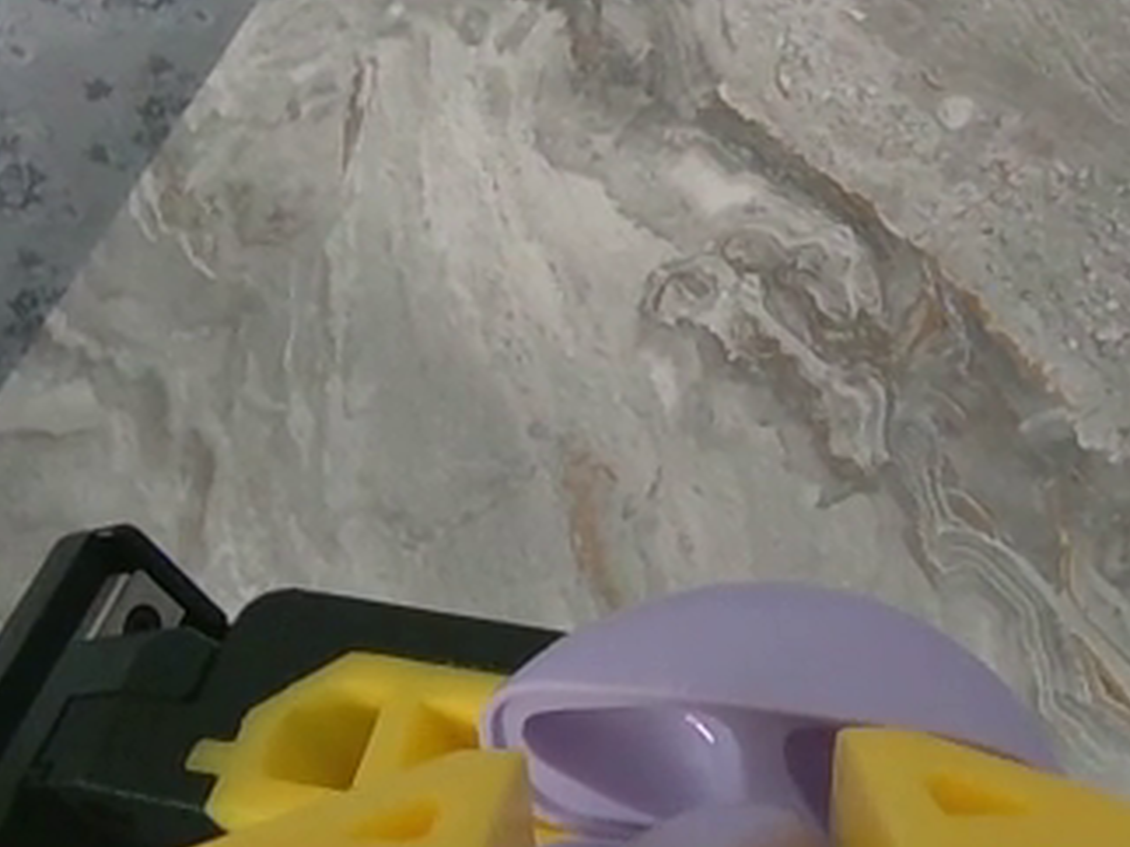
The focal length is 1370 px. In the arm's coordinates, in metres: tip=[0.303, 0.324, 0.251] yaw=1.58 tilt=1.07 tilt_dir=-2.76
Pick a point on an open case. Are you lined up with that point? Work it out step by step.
Open case: at (750, 680)
Going straight down, the gripper lands at: (681, 802)
Gap right in the picture ~ 0.000 m
Gap up in the picture ~ 0.011 m
Picture right, in the arm's axes = (cos(yaw), sin(yaw)) = (cos(1.58), sin(1.58)) = (-0.009, 1.000)
Picture up, in the arm's axes = (-sin(yaw), cos(yaw)) = (-1.000, -0.009)
Move = gap right * picture right + gap up * picture up = 0.000 * (-0.009, 1.000) + 0.011 * (-1.000, -0.009) = (-0.011, 0.000) m
Target = tip + move = (0.303, 0.324) + (-0.011, 0.000) = (0.292, 0.324) m
Length of the move = sqrt((-0.011)**2 + 0.000**2) = 0.011 m
Lined up (within 0.02 m)? 0.011 < 0.02, so yes
